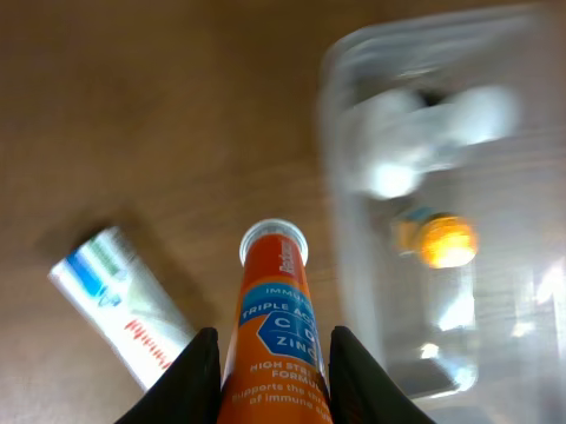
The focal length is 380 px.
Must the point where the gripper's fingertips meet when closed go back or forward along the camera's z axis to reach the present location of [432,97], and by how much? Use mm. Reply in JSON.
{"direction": "forward", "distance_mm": 127}

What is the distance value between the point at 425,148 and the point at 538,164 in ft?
0.650

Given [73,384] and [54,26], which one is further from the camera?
[73,384]

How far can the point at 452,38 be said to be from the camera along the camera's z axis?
312 millimetres

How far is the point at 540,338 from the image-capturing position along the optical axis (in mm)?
359

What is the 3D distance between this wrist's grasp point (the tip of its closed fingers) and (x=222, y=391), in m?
0.016

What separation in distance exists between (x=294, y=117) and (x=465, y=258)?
168 mm

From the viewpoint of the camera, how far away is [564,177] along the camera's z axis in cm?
33.8

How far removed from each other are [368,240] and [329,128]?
100 mm

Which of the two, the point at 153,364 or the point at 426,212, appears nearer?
the point at 153,364

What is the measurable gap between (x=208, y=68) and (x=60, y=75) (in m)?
0.112

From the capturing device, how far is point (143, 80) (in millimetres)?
295

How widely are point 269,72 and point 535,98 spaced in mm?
227

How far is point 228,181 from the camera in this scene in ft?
1.022

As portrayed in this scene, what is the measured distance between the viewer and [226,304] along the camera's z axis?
32.5cm

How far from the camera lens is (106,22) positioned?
28.6cm

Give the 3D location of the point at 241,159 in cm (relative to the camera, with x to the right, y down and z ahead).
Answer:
(-3.4, -4.2, 31.0)

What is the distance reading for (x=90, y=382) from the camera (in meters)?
0.324

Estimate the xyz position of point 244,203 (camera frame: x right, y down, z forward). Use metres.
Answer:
(-0.032, -0.007, 0.315)

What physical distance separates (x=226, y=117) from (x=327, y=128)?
0.267 feet

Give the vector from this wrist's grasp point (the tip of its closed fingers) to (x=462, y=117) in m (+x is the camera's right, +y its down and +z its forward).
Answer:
(0.097, -0.084, 0.108)

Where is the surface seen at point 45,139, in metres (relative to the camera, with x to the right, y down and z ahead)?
(-0.185, -0.056, 0.294)

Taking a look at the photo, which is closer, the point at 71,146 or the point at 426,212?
the point at 71,146

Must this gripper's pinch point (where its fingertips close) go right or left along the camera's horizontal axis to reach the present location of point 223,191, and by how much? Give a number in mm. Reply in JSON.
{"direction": "left", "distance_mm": 47}

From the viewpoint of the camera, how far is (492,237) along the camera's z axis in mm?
339
